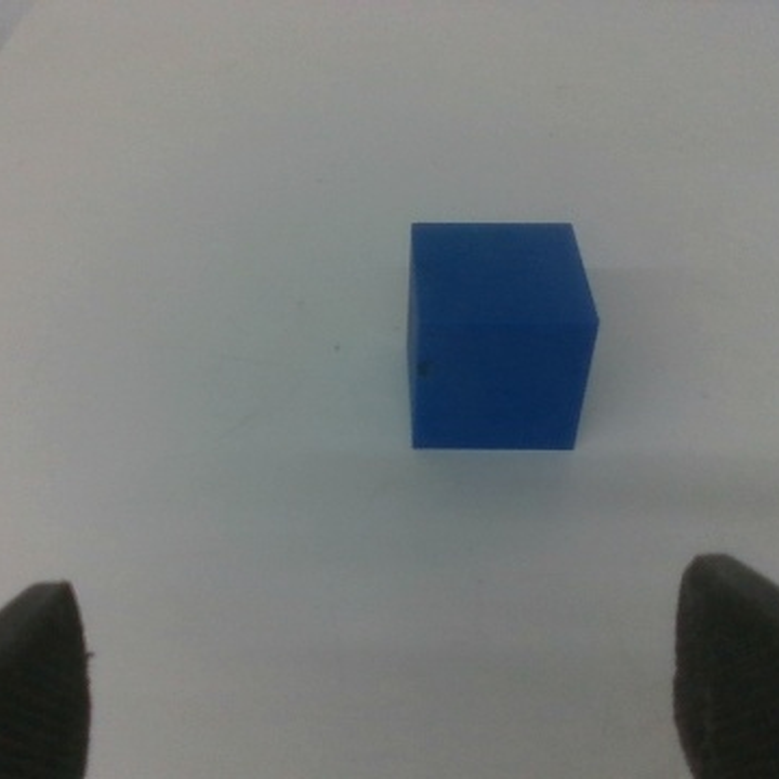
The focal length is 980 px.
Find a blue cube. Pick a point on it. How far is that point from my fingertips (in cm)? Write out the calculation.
Where the fingertips would meet: pixel (398, 629), depth: about 11.9 cm
Blue cube: pixel (503, 312), depth: about 25.8 cm
Ahead = object depth - fingertip depth = 25.8 - 11.9 = 13.9 cm
Right of the fingertips: about 3.2 cm
Down from the fingertips: about -5.0 cm
Distance = sqrt(ahead^2 + right^2 + down^2) = sqrt(13.9^2 + 3.2^2 + (-5.0)^2) = 15.1 cm
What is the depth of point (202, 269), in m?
0.36
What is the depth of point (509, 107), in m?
0.45
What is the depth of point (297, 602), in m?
0.25
